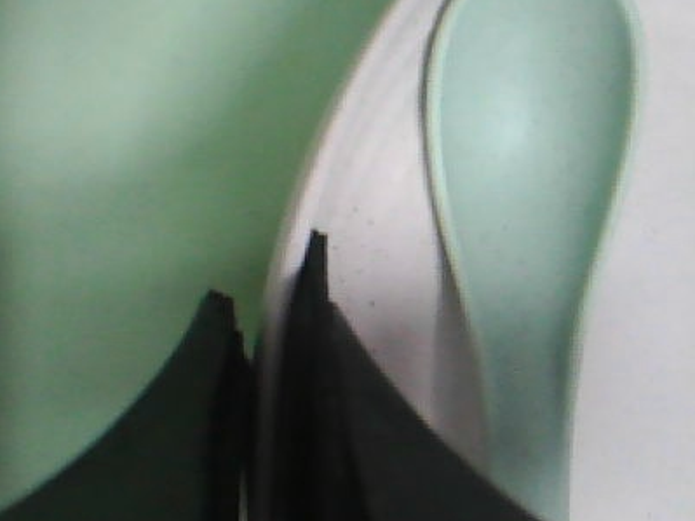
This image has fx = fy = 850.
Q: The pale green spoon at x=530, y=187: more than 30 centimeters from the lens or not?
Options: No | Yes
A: No
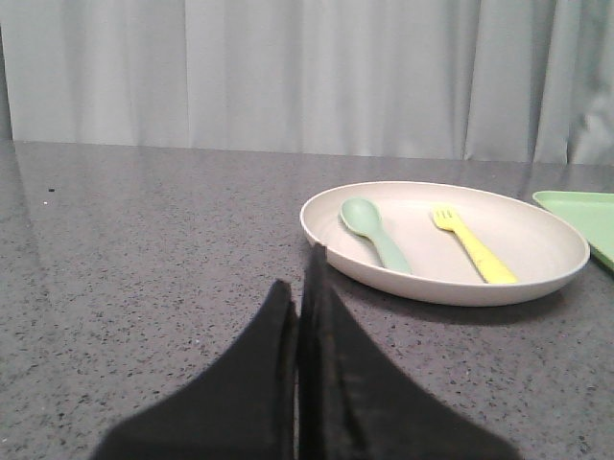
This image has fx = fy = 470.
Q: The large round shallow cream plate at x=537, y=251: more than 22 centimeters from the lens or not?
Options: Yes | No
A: Yes
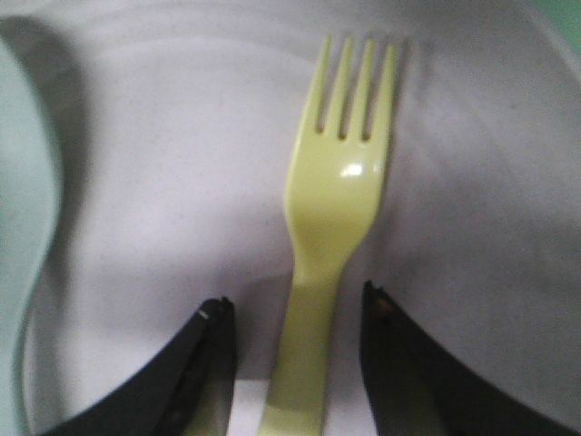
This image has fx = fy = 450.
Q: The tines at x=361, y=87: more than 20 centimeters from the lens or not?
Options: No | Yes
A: No
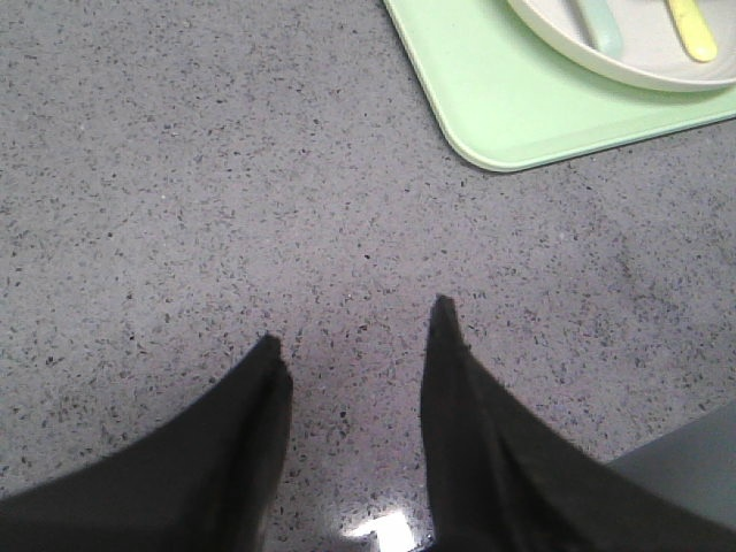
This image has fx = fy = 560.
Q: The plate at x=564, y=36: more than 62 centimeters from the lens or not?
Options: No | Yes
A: No
